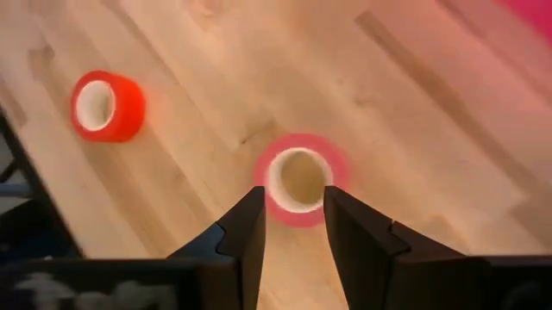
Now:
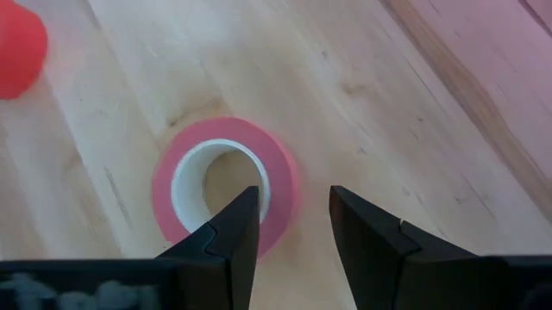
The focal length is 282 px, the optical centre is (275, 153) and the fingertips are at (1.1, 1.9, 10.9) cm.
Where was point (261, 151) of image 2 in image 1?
[323, 152]
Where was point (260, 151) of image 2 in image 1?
[323, 152]
